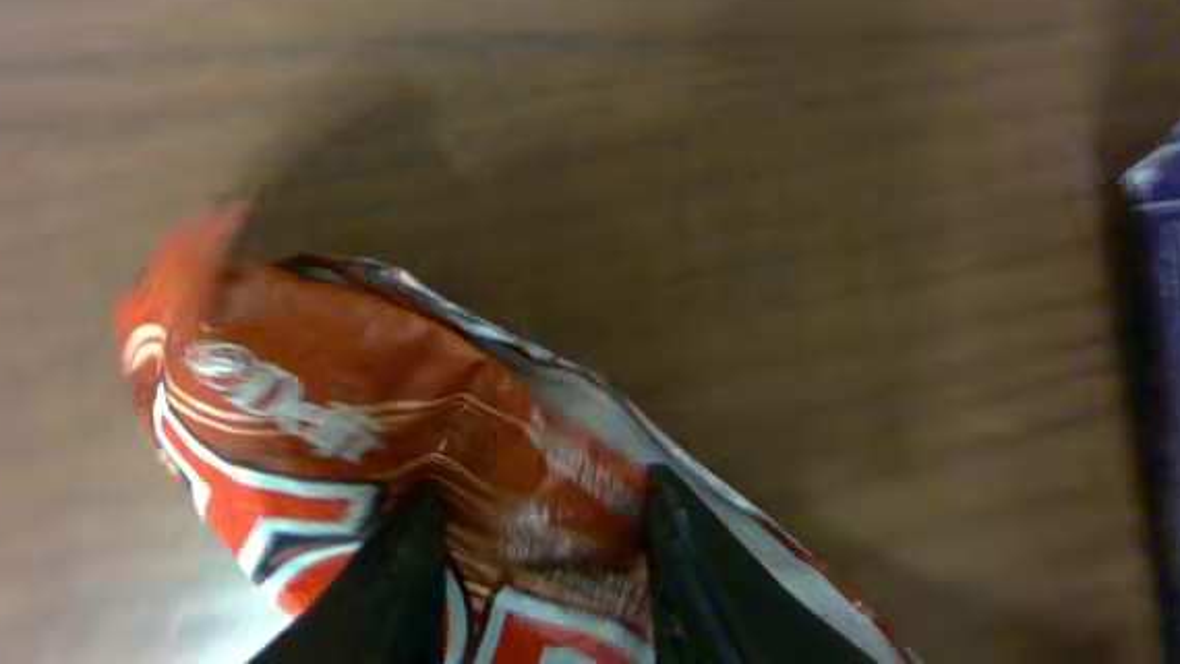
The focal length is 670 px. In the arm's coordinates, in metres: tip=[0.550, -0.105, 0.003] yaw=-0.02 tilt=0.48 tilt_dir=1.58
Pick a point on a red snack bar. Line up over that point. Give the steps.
Red snack bar: pixel (367, 439)
Spot straight below the gripper: (522, 535)
Offset right in the picture ≈ -0.019 m
Offset up in the picture ≈ 0.015 m
Picture right, in the arm's axes = (cos(yaw), sin(yaw)) = (cos(-0.02), sin(-0.02)) = (1.000, -0.020)
Picture up, in the arm's axes = (-sin(yaw), cos(yaw)) = (0.020, 1.000)
Move = offset right · picture right + offset up · picture up = -0.019 · (1.000, -0.020) + 0.015 · (0.020, 1.000) = (-0.019, 0.015) m
New position = tip + move = (0.550, -0.105) + (-0.019, 0.015) = (0.531, -0.090) m
Distance to move = √((-0.019)² + 0.015²) = 0.024 m
Lined up already (within 0.02 m)? 0.024 ≥ 0.02, so no
